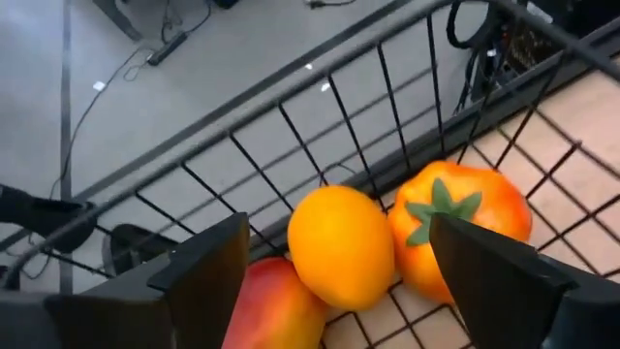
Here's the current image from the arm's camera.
To point right at the orange citrus @ (x=341, y=246), I need to shift 0.004 metres to the right and 0.030 metres down.
Seen from the wrist camera, the tomato @ (x=499, y=206) is offset from the fingertips by 0.086 metres to the right.
To line the gripper up with the red-yellow fruit @ (x=276, y=305) in its own frame, it must move 0.068 metres down.
The lateral shift required before the jaws line up with the red-yellow fruit @ (x=276, y=305) is 0.030 metres to the left.
